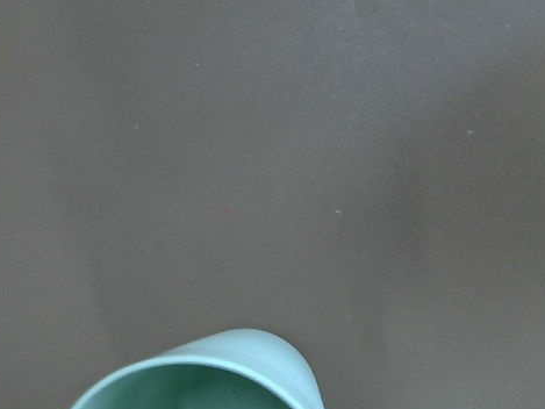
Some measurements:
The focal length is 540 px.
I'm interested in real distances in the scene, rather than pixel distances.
<question>Between the spot at pixel column 117, row 98 and the spot at pixel column 289, row 308, what's the distance?</question>
<answer>About 11.1 centimetres</answer>
<question>From this vantage point, how far off is the spot at pixel column 213, row 7?</question>
<answer>About 22.1 centimetres</answer>
<question>How far is the spot at pixel column 26, row 377 from me, looking through this camera?</question>
<answer>About 22.8 centimetres</answer>
<question>What's the camera depth reading for the spot at pixel column 141, row 274?</question>
<answer>About 22.3 centimetres</answer>
<question>What depth would a depth sensor at the camera report for the spot at pixel column 289, row 308?</question>
<answer>About 21.4 centimetres</answer>
<question>Give me the depth of the spot at pixel column 133, row 327.</question>
<answer>About 22.3 centimetres</answer>
<question>Estimate the camera's range to the spot at pixel column 442, row 220.</question>
<answer>About 20.7 centimetres</answer>
<question>What's the distance to the spot at pixel column 117, row 98 from the camera position?</question>
<answer>About 22.5 centimetres</answer>
